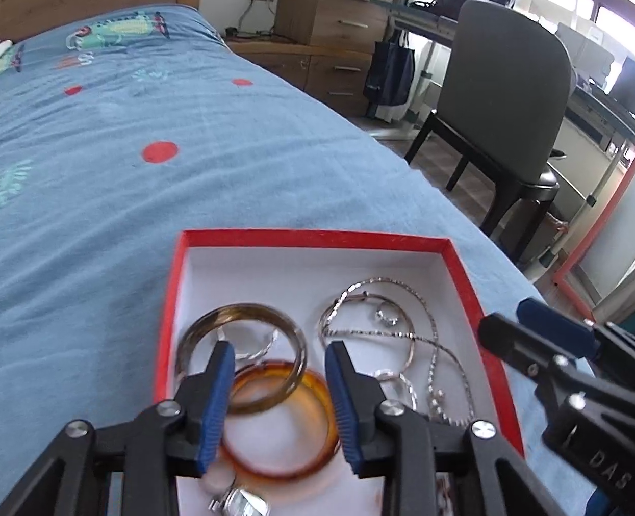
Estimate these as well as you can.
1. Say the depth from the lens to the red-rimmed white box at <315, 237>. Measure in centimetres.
Roughly 21.3 centimetres.
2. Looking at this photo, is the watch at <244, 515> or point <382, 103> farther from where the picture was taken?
Point <382, 103> lies farther out.
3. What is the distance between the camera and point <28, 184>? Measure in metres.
Approximately 0.230 metres.
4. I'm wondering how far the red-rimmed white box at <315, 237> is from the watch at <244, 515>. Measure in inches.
Estimated: 7.0 inches.
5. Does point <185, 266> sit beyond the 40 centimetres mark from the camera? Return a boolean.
False
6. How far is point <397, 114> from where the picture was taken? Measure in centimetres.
164.3 centimetres from the camera.
